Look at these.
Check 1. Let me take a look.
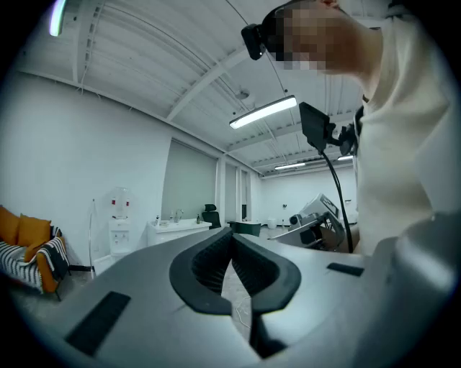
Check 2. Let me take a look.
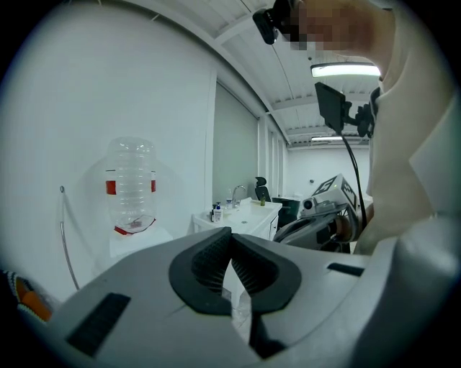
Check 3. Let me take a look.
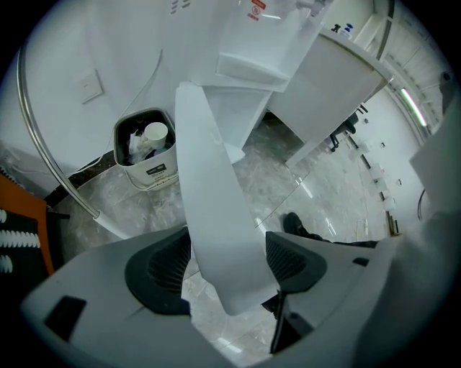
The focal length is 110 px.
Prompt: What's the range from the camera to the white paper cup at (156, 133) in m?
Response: 0.30 metres

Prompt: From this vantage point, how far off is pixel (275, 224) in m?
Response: 0.51 metres

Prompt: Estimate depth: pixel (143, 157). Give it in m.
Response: 0.30 metres

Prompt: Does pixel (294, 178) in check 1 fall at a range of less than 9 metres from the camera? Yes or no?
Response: yes

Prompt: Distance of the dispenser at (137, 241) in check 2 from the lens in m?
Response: 0.37 metres

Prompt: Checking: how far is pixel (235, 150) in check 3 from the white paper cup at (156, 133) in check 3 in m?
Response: 0.37 metres

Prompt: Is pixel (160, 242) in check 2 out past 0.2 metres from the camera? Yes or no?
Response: yes

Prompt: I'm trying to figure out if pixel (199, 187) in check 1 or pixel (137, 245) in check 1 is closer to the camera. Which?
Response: pixel (137, 245) in check 1

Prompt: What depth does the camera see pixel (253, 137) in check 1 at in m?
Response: 2.88 metres

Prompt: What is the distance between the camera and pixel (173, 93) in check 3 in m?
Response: 0.34 metres

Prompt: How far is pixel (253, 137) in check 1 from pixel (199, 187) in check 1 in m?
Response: 2.03 metres

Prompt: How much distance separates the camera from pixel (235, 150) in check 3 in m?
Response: 0.56 metres

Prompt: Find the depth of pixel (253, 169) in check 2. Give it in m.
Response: 2.20 metres

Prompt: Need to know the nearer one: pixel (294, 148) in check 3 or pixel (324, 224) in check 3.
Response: pixel (324, 224) in check 3

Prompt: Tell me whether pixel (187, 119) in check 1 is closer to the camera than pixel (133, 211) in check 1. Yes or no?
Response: no

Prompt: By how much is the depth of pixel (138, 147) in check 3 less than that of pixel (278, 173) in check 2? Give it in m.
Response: 3.30 metres

